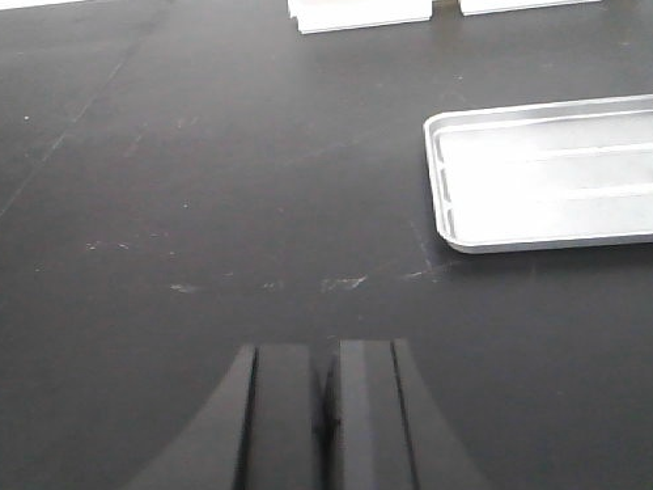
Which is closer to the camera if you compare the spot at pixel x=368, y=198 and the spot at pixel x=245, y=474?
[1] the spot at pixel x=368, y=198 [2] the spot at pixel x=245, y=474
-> 2
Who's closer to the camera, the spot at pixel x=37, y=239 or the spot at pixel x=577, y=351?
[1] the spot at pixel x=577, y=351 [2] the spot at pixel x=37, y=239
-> 1
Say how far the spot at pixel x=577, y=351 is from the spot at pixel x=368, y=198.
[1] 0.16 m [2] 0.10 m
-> 1
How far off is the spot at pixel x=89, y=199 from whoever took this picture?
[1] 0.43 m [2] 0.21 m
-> 1
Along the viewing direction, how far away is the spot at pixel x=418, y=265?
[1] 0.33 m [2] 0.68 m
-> 1
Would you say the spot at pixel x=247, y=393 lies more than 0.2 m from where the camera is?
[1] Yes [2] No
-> 2
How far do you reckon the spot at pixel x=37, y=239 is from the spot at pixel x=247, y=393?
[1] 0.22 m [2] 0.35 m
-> 2
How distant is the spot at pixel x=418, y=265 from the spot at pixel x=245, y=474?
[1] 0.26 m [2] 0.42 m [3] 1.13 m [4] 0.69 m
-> 1
